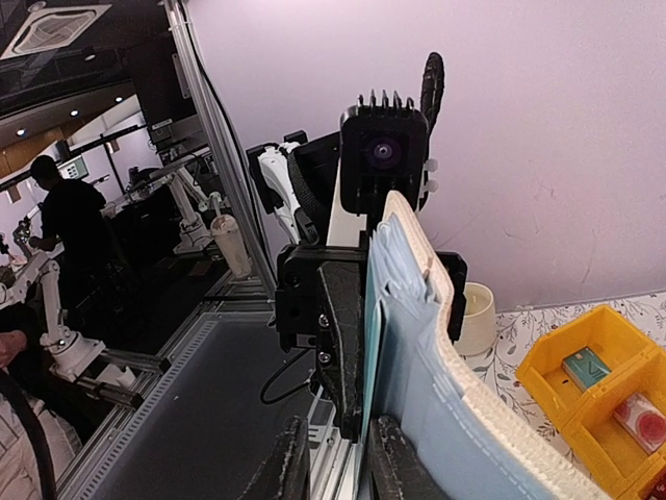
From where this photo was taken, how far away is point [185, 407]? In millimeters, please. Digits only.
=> 593
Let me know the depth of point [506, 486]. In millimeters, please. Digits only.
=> 45
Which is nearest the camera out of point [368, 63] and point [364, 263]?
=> point [364, 263]
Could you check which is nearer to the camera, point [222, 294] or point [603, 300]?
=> point [603, 300]
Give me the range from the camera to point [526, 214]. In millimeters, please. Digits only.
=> 569
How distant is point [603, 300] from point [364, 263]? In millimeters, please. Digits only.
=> 683
